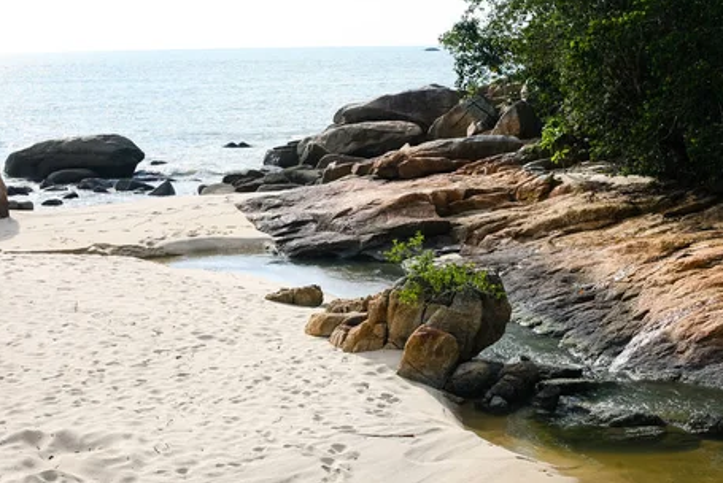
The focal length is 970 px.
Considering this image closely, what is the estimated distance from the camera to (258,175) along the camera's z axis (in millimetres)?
32679

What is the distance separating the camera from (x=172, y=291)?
15754 mm

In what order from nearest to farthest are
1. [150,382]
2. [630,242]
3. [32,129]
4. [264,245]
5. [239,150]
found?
[150,382] → [630,242] → [264,245] → [239,150] → [32,129]

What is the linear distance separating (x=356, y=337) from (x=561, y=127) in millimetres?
10553

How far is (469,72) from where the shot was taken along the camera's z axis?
1207 inches

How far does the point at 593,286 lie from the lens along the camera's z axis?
15.3 metres

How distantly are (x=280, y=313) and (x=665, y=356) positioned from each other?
18.0 ft

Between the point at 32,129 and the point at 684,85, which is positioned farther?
the point at 32,129

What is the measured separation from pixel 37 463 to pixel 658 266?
9.93 m

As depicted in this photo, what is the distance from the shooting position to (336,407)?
10.2 metres

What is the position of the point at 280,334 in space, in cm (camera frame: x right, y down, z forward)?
(-111, 127, 1315)

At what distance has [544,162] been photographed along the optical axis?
22497 millimetres

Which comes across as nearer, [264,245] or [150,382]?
[150,382]

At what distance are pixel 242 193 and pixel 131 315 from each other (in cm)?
1610

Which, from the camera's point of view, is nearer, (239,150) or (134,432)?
(134,432)

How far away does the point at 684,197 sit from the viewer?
1792 centimetres

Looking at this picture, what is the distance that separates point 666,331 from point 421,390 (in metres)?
3.88

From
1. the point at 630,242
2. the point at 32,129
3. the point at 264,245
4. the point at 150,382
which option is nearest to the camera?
the point at 150,382

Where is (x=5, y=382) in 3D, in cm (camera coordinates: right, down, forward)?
(-388, 153, 1037)

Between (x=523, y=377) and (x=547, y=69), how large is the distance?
13214mm

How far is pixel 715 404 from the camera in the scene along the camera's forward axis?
11566 millimetres

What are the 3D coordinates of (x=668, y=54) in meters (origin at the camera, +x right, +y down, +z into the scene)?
(5.35, -3.26, 17.22)

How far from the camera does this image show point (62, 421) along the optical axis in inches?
361
